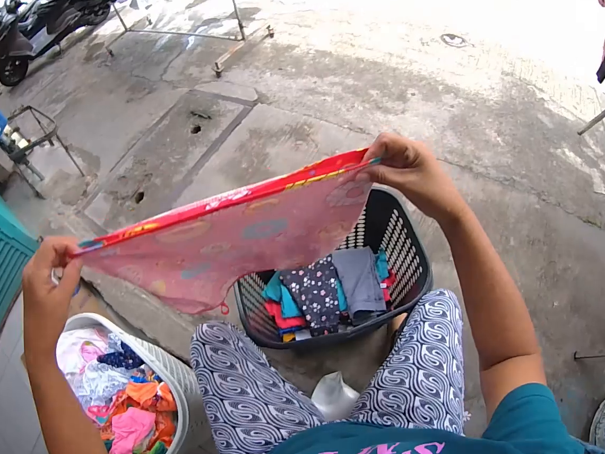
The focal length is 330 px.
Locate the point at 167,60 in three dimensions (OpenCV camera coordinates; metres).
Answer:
(-0.997, -1.237, 2.053)

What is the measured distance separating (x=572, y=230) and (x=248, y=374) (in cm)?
139.4

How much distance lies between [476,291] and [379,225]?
23.83 inches

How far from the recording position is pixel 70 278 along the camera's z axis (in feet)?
0.851

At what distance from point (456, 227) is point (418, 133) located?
1.271 metres

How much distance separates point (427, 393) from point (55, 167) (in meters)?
1.860

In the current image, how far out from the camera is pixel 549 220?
1119mm

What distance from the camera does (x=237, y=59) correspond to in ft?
6.088

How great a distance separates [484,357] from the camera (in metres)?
0.315

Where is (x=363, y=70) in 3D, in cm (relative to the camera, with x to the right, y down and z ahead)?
(35.7, -88.6, 168.9)

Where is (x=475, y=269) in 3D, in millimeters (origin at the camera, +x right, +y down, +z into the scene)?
(189, 47, 318)

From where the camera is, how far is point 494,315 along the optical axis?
303 millimetres

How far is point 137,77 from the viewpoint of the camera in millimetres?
1991

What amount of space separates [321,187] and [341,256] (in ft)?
2.093

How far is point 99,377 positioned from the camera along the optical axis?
0.610 meters

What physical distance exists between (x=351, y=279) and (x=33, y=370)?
78.8 centimetres

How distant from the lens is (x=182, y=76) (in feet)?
6.120

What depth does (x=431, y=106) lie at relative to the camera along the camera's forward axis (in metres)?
1.527
